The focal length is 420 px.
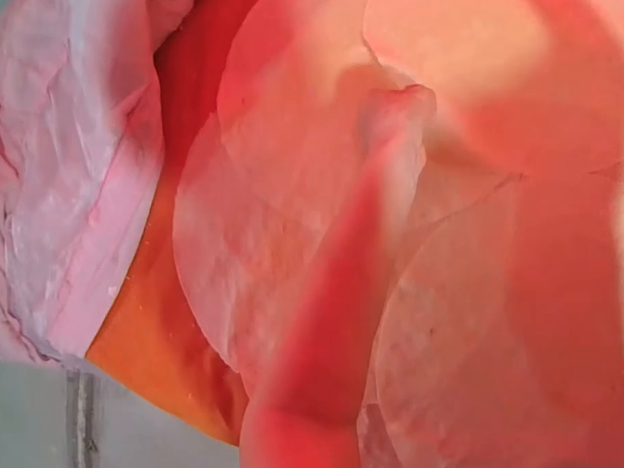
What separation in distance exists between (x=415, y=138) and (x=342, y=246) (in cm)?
10.4

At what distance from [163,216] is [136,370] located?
0.186 meters

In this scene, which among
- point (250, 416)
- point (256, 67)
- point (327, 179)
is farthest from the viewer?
point (256, 67)

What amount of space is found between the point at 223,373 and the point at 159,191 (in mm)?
224

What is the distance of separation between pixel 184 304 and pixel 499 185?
358mm

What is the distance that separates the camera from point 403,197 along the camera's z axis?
0.295 metres

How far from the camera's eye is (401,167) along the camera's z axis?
0.290 metres

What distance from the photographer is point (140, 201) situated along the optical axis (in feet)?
1.559

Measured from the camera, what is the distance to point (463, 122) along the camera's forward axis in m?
0.387

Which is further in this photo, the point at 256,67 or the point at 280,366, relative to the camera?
the point at 256,67

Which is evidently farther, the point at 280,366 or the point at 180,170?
the point at 180,170

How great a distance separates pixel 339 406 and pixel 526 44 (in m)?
0.398

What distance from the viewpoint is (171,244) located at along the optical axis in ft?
1.547

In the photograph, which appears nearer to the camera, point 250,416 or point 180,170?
point 250,416

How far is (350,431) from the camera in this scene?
9.80 inches

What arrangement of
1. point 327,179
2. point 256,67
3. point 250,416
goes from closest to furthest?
point 250,416 < point 327,179 < point 256,67

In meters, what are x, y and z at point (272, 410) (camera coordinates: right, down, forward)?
(-0.028, 0.100, 0.229)

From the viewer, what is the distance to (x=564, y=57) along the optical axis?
36.0 centimetres

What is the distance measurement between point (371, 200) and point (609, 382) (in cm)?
29.2

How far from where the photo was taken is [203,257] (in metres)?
0.460

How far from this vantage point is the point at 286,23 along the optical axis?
18.60 inches

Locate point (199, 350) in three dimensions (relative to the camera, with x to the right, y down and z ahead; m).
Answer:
(-0.129, 0.125, 0.440)

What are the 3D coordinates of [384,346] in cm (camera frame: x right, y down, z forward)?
(6.6, 10.7, 38.3)
